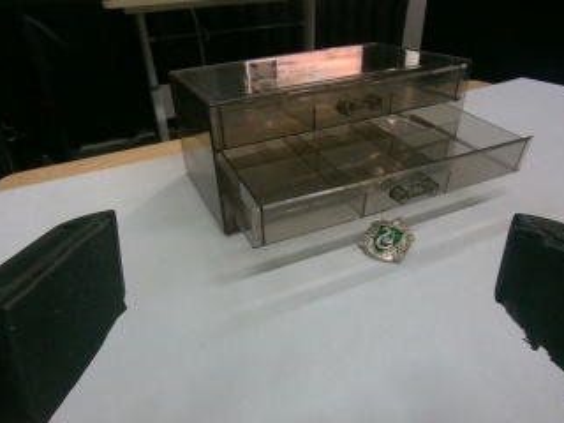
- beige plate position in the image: not in view
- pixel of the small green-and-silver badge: <385, 238>
